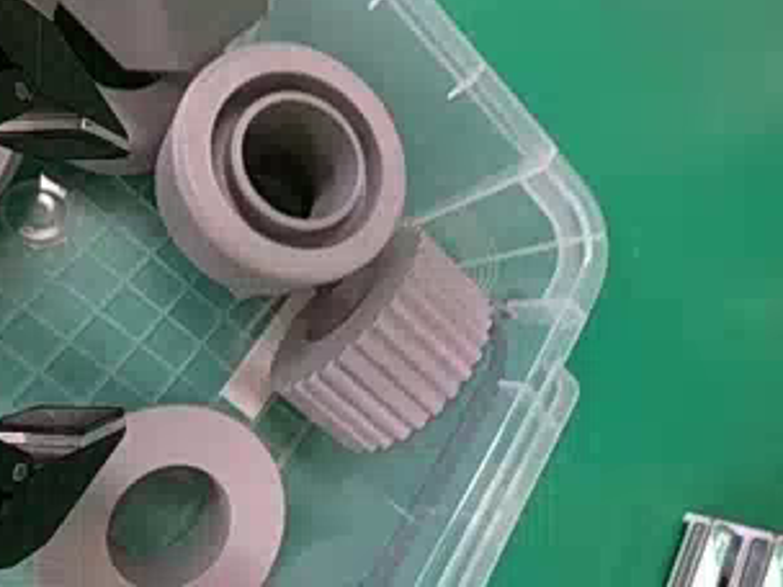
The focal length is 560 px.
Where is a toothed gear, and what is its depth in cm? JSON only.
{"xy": [372, 374], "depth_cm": 23.5}
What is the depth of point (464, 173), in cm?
26.8
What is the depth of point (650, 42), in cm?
52.5
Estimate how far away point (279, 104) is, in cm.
22.3
